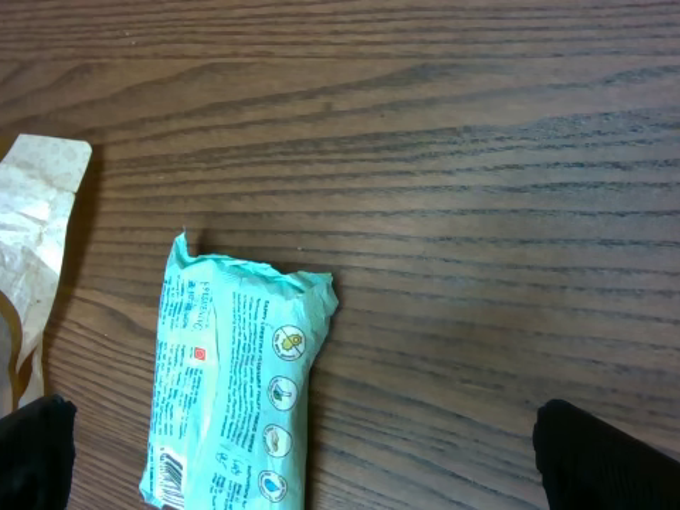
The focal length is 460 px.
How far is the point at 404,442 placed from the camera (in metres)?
0.180

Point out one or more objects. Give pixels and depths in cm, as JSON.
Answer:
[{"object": "barcode", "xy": [169, 475], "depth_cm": 18.9}, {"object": "packet", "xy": [237, 383], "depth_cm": 17.6}]

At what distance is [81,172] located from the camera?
0.710 ft

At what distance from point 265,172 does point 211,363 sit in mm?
83

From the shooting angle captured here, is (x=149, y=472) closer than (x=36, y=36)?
Yes

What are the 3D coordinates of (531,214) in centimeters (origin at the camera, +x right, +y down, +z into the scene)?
(6.8, -1.4, 16.6)

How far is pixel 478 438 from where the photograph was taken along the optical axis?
17.2 centimetres

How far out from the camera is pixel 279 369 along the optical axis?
16.7cm

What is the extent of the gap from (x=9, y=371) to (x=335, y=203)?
0.604ft

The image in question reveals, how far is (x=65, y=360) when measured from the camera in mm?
238

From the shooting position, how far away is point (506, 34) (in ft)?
0.551

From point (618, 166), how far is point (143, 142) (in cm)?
20.2

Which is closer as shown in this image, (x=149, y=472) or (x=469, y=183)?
(x=469, y=183)

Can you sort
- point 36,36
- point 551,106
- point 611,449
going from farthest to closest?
point 36,36 > point 551,106 > point 611,449

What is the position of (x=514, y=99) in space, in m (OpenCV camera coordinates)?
(0.062, -0.056, 0.167)

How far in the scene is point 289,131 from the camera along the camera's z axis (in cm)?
19.6

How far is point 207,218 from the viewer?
0.686 feet
